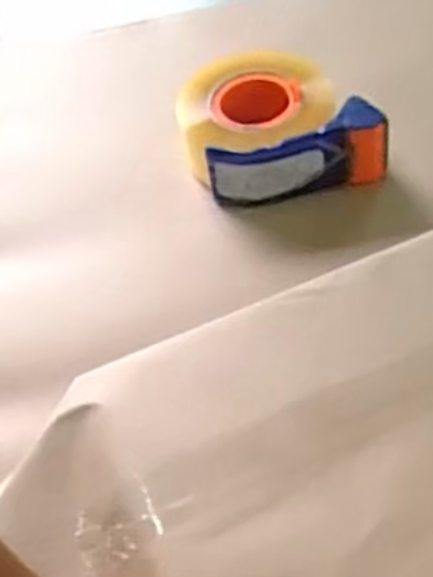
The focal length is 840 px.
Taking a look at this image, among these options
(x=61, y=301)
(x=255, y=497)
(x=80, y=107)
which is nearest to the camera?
(x=255, y=497)

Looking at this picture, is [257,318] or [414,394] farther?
[257,318]

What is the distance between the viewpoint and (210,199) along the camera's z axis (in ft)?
2.40

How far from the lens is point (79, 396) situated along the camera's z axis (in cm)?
56.7

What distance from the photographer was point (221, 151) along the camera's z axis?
0.69 meters

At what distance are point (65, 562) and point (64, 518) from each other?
1.10 inches

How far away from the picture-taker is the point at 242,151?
27.11 inches

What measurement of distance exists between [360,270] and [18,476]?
277 mm

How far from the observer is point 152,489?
512mm

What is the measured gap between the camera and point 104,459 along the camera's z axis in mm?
534

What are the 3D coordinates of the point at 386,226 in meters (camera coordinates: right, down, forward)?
(0.143, -0.051, 0.701)

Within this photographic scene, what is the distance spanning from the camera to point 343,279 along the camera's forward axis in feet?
1.98

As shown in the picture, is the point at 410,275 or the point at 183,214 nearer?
the point at 410,275

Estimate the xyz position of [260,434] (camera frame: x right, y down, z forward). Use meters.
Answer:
(0.028, 0.092, 0.524)

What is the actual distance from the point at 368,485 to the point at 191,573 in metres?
0.12

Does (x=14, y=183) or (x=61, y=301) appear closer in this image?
(x=61, y=301)

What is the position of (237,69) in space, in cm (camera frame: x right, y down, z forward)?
(2.0, -18.8, 75.9)

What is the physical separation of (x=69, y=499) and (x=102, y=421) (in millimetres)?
55

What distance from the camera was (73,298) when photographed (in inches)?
26.68

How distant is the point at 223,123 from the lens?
0.73m

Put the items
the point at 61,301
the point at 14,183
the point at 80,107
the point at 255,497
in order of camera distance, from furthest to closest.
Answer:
1. the point at 80,107
2. the point at 14,183
3. the point at 61,301
4. the point at 255,497

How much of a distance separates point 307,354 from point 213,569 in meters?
0.16

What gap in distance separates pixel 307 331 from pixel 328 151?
7.45 inches
